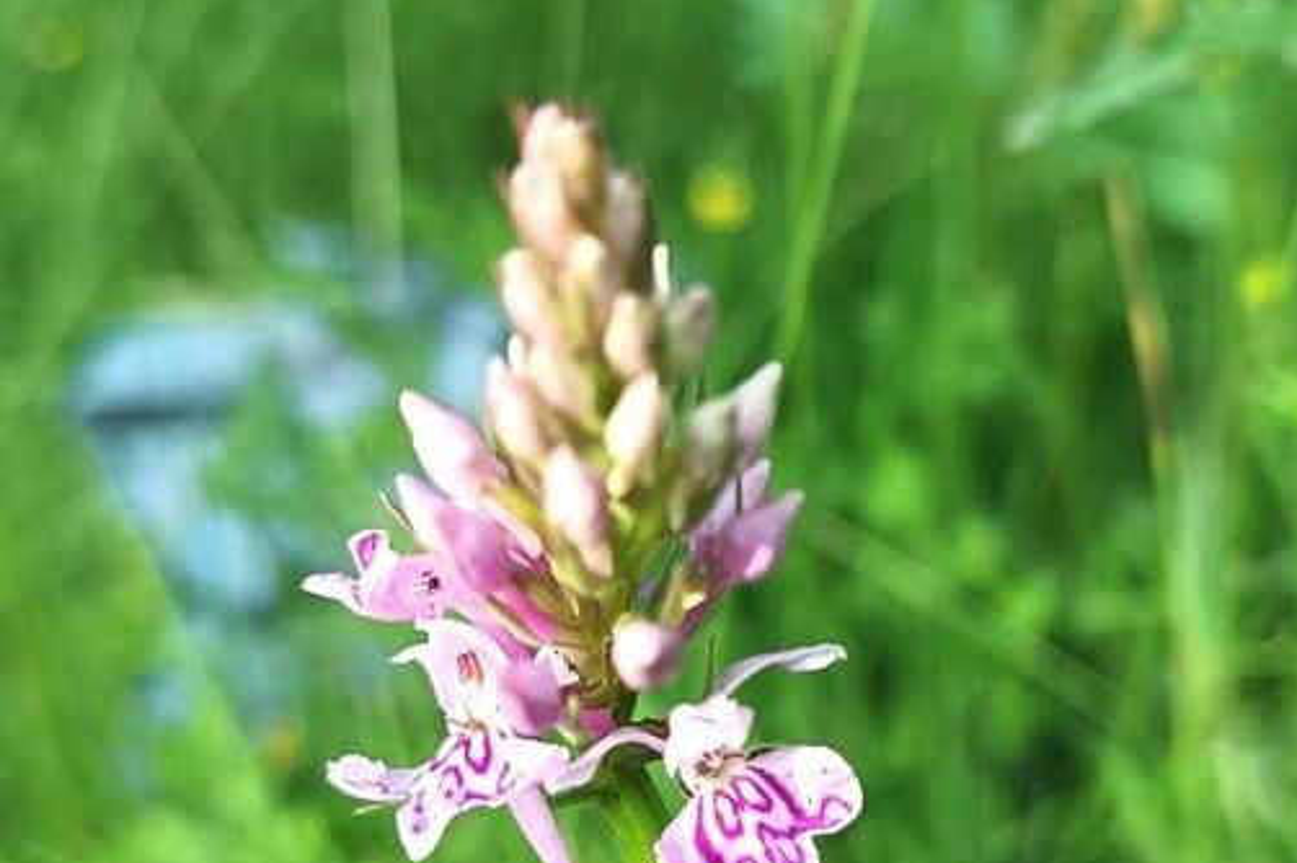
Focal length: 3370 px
how much farther is the point at [890, 507] compared to the pink orchid flower at [740, 791]
Use cm. Digits only.
13.0
Looking at this photo, what's the depth of the pink flower cluster at [590, 554] (cm)? Digits only.
21.3
in the picture how much farther away the point at [474, 835] is than the point at [616, 192]
Use cm. Digits only.
11.4
How far away does the unopened flower bud at [577, 507] sit from the point where this was shot (cm)? Digits only.
21.0
Measure how far the pink petal at [740, 846] and the pink flower cluster at [590, 554] are from each other. Use cm. Digits only.
2.1
I want to know how far the pink petal at [740, 846] is from the camera. Use cm. Digits only.
21.4
I want to know how far the point at [590, 259] is from the camera. Use cm. Digits only.
21.1
